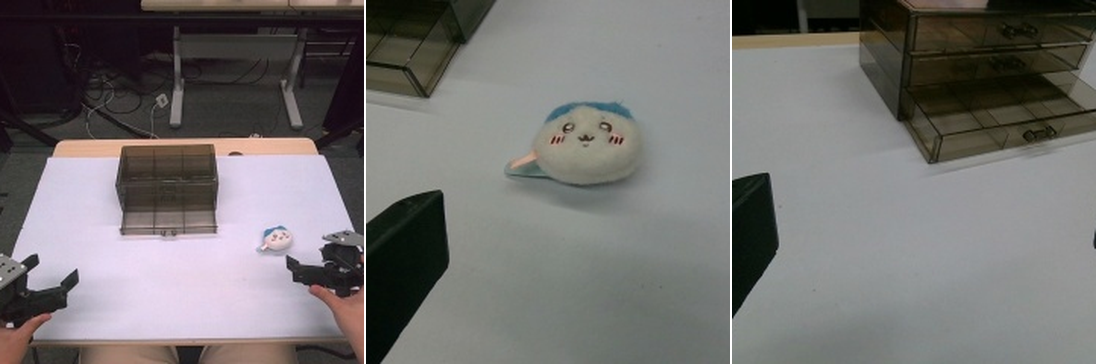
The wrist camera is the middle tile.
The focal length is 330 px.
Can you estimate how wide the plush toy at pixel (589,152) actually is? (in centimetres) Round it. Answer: 6 cm
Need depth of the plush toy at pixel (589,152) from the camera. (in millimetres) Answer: 178 mm
